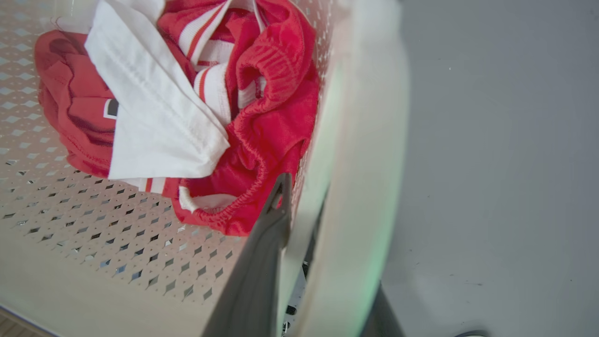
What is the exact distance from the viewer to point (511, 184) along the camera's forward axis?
1.352 ft

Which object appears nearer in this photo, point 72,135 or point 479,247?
point 72,135

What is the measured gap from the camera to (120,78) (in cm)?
16.0

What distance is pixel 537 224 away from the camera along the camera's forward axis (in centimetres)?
41.9

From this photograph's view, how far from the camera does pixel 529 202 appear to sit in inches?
16.27

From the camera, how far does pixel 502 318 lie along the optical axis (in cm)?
46.1

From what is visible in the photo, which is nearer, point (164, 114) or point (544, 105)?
point (164, 114)

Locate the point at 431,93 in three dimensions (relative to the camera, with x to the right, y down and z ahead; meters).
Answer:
(0.235, -0.126, 0.398)

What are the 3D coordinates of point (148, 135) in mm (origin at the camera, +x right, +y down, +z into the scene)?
(-113, -22, 173)

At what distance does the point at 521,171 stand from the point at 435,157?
0.521 feet

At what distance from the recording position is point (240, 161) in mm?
180

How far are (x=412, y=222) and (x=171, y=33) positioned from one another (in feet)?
1.576

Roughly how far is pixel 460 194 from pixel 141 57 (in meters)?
0.517

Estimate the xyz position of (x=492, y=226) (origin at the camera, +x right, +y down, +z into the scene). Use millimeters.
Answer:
(379, 119, 432)

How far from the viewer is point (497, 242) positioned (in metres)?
0.438

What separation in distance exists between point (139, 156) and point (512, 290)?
690 mm

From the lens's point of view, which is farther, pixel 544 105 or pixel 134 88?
pixel 544 105

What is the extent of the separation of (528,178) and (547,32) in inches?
9.81

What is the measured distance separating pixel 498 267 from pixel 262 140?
1.860 feet

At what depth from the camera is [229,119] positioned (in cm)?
17.2

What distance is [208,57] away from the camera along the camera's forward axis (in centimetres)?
18.1
